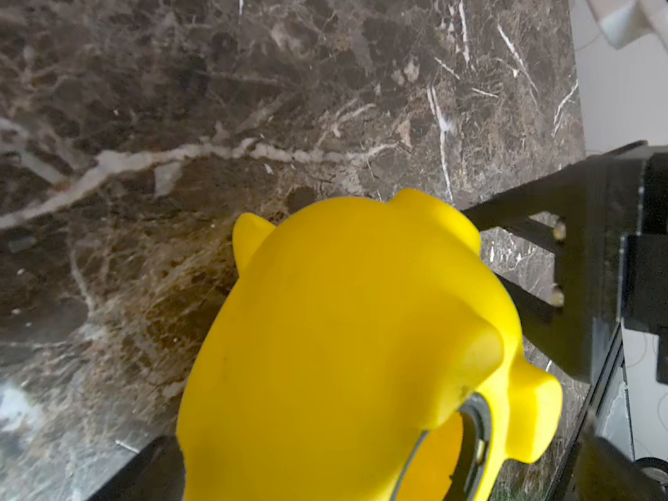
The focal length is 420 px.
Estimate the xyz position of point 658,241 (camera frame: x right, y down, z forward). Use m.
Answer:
(0.094, -0.002, 0.114)

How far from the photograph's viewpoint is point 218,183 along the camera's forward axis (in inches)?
6.55

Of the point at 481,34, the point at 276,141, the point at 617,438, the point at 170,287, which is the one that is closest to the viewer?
the point at 170,287

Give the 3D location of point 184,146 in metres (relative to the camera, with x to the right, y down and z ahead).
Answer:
(-0.053, -0.035, 0.157)

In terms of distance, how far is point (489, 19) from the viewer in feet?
0.989

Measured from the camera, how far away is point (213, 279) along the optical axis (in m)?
0.167

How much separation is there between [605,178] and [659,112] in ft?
1.546

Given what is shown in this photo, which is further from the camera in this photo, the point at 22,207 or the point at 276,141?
the point at 276,141

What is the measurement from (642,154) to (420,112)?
0.142 meters

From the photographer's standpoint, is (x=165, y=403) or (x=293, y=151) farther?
(x=293, y=151)

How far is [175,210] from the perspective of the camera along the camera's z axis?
0.513 feet

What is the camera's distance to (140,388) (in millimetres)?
153

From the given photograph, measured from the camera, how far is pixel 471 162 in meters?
0.291

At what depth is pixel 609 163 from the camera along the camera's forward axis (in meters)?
0.114

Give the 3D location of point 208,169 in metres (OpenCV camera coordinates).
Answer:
(-0.046, -0.029, 0.163)

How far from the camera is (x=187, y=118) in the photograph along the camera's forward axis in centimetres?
15.7

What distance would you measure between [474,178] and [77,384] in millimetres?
250

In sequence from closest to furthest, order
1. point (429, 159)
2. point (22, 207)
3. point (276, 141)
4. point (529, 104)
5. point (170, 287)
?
point (22, 207), point (170, 287), point (276, 141), point (429, 159), point (529, 104)

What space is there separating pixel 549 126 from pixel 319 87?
291 millimetres

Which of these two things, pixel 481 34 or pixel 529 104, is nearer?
pixel 481 34

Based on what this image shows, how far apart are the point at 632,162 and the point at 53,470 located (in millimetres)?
187

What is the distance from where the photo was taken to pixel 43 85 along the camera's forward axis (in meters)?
0.129

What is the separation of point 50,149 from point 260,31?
0.088 m
